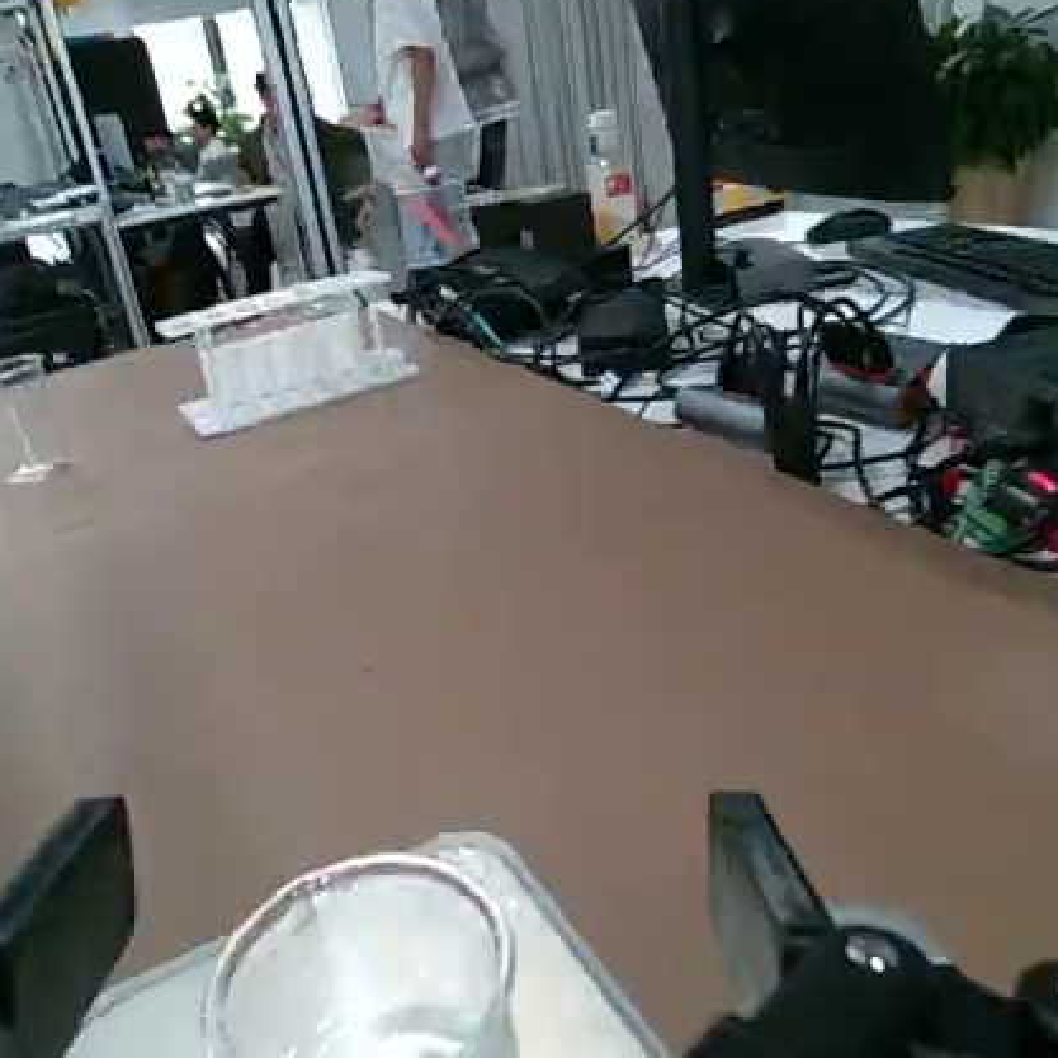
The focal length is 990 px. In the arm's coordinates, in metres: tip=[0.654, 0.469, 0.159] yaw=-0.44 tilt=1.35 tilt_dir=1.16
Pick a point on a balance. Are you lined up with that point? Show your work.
Balance: at (546, 932)
Where the gripper would land if it went straight down: below the image
Offset right in the image: about 0.007 m
Offset up in the image: about 0.085 m
Image right, in the arm's axes = (cos(yaw), sin(yaw)) = (cos(-0.44), sin(-0.44)) = (0.905, -0.426)
Image up, in the arm's axes = (-sin(yaw), cos(yaw)) = (0.426, 0.905)
Move = offset right * image right + offset up * image up = 0.007 * (0.905, -0.426) + 0.085 * (0.426, 0.905) = (0.043, 0.074) m
New position = tip + move = (0.654, 0.469) + (0.043, 0.074) = (0.697, 0.543) m
Length of the move = sqrt(0.043^2 + 0.074^2) = 0.086 m
Lined up (within 0.02 m)? 0.086 >= 0.02, so no
